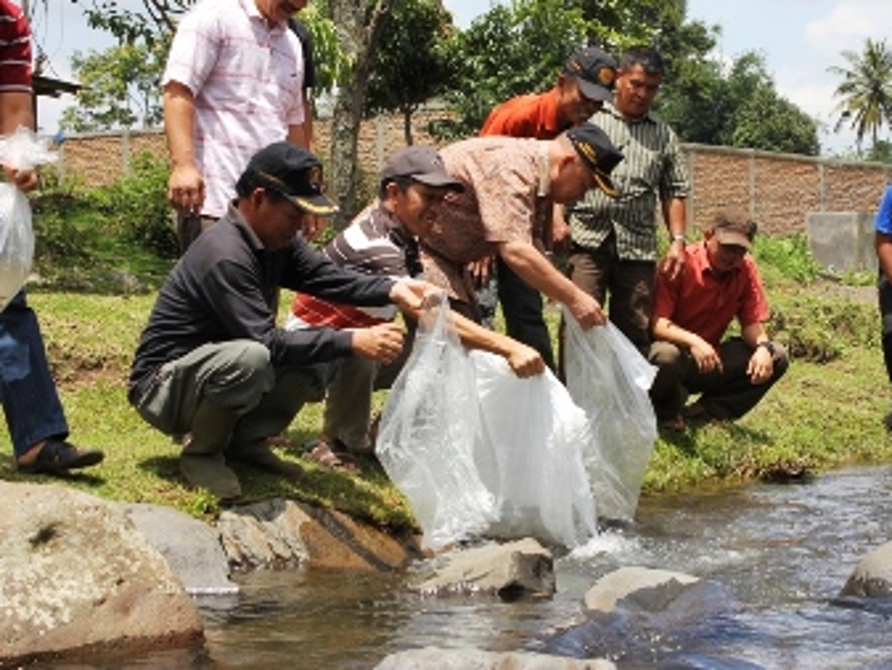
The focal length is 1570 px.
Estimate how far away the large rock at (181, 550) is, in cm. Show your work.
Endpoints: (120, 504), (238, 592)
Real span ≈ 47.1 cm
Span in pixels = √((238 − 120)² + (592 − 504)²) = 147 px
Depth = focal length × real span ÷ span in pixels = 1570 × 47.1 ÷ 147 = 503.0 cm
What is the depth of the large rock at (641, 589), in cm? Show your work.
Endpoints: (589, 588), (696, 583)
Real span ≈ 31.7 cm
Span in pixels = √((696 − 589)² + (588 − 583)²) = 107 px
Depth = focal length × real span ÷ span in pixels = 1570 × 31.7 ÷ 107 = 465.1 cm
